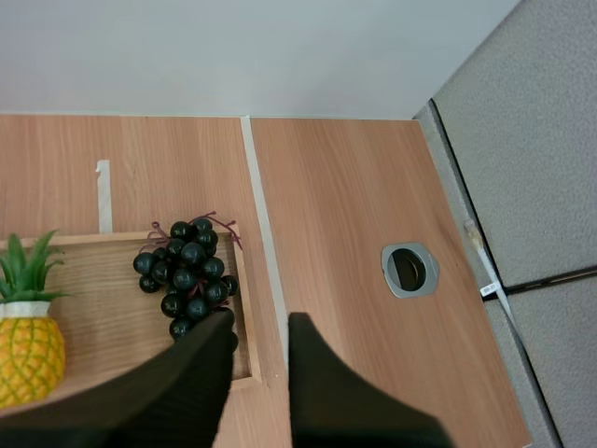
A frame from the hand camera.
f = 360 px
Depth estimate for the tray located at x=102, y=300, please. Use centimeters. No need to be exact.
33 centimetres
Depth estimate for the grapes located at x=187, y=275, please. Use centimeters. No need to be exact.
32 centimetres
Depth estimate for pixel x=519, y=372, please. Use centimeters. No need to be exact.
43 centimetres
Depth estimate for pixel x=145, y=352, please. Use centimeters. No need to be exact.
33 centimetres
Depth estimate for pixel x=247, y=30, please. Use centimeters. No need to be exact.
34 centimetres
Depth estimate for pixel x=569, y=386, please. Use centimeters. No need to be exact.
39 centimetres
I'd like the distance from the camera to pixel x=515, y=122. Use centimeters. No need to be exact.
41 centimetres
